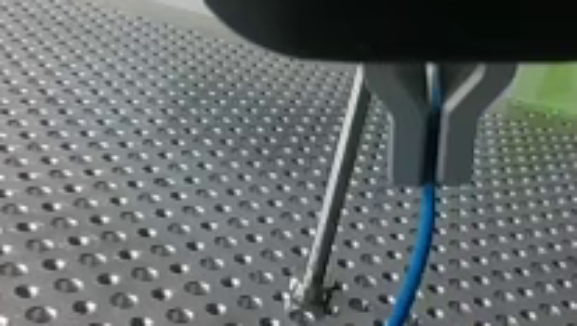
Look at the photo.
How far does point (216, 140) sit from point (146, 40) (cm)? about 17.6 cm
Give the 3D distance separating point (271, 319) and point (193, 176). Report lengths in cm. about 11.8 cm
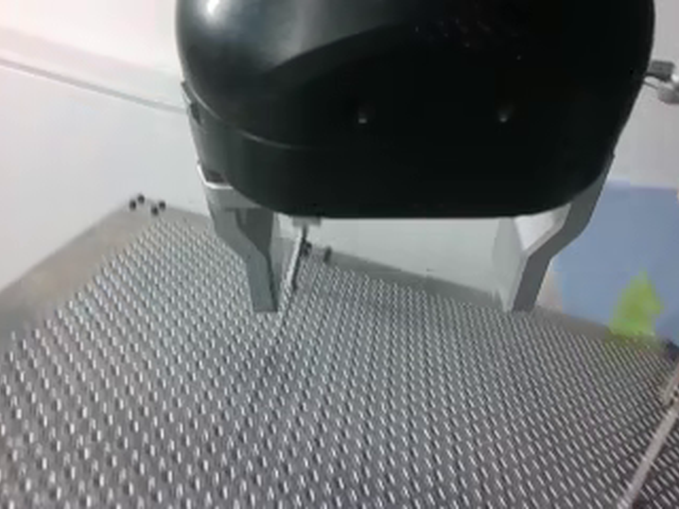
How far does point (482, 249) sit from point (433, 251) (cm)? about 9.9 cm
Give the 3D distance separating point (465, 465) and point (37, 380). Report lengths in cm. about 35.5 cm
